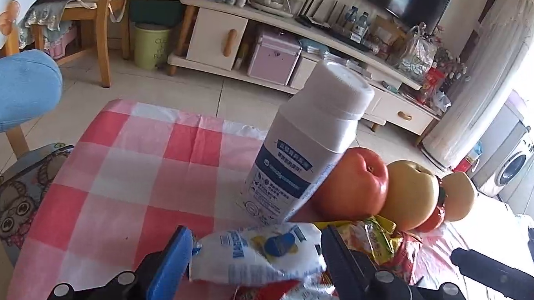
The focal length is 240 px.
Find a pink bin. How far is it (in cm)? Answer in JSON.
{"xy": [277, 49], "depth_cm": 105.9}
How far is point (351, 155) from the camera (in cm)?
20.7
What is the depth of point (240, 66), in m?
1.175
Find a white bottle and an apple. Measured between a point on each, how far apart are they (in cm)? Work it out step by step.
White bottle: pixel (312, 131), depth: about 13.7 cm
Apple: pixel (354, 190), depth: about 19.5 cm
Gap across the image: about 6.5 cm
Depth gap = 19.5 - 13.7 = 5.8 cm
Straight-line distance = sqrt(gap across the image^2 + depth gap^2) = sqrt(6.5^2 + 5.8^2) = 8.7 cm
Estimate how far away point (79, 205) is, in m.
0.154
